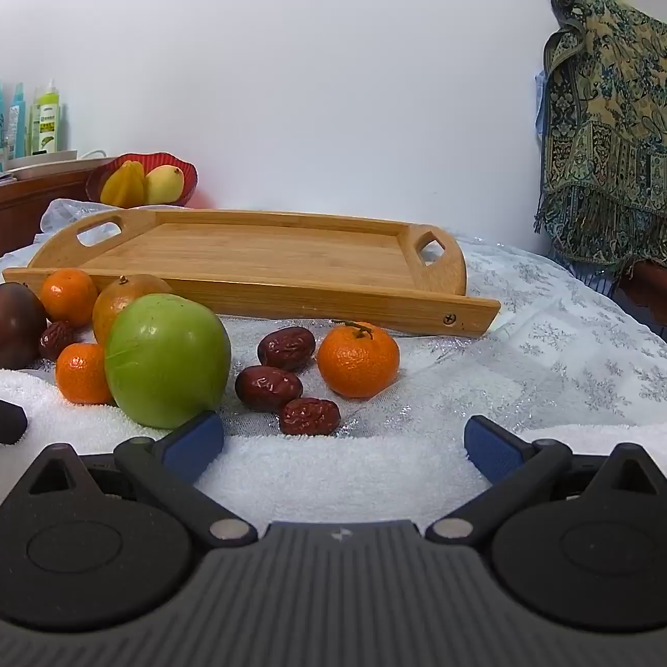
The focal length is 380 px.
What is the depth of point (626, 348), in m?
0.261
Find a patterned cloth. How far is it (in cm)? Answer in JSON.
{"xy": [636, 165], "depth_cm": 56.9}
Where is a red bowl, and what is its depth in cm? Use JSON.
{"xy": [160, 158], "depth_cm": 67.6}
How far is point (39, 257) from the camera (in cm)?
25.0
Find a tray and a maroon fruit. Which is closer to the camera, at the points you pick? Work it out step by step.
Tray: pixel (237, 262), depth: about 31.5 cm
Maroon fruit: pixel (302, 415), depth: about 15.4 cm
Compare the depths: 15.4 < 31.5
Closer: maroon fruit
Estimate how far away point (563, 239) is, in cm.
58.9
